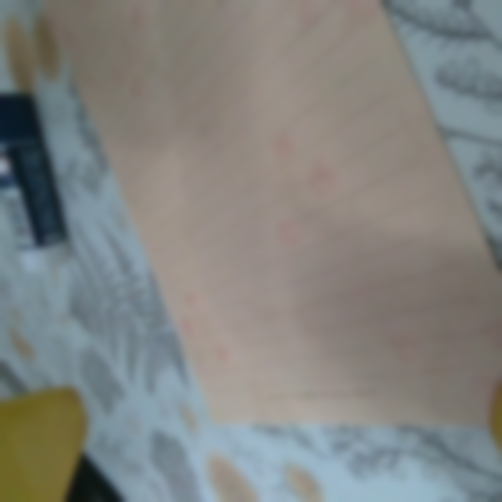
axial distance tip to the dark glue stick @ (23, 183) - 147 millimetres
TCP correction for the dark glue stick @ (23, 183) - Left: 142 millimetres, up: 9 millimetres
